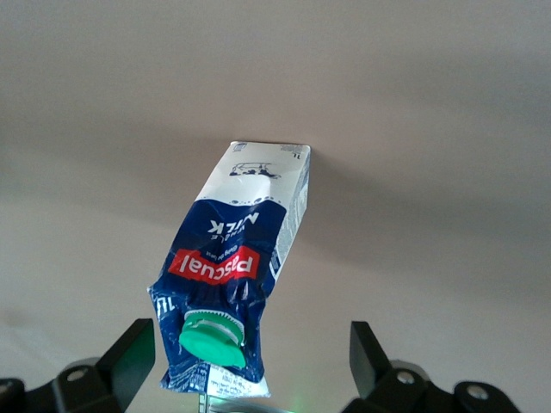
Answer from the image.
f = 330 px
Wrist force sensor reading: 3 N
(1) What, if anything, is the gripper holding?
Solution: Nothing, its fingers are apart
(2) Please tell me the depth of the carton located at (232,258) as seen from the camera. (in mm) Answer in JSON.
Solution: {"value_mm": 178}
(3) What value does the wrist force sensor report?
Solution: The wrist force sensor reports 3 N.
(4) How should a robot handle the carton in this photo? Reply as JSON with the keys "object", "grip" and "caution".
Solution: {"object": "milk carton", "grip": "hold it by opposite sides of the body with gentle, even pressure", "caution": "avoid squeezing hard or twisting the cap, as it could leak if it is not empty"}
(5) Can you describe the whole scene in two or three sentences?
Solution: A blue and white Pascual milk carton with a green cap lies on a plain, pale surface. Its printed text appears upside down from this view. Two dark gripper fingers reach in from the bottom corners of the picture.
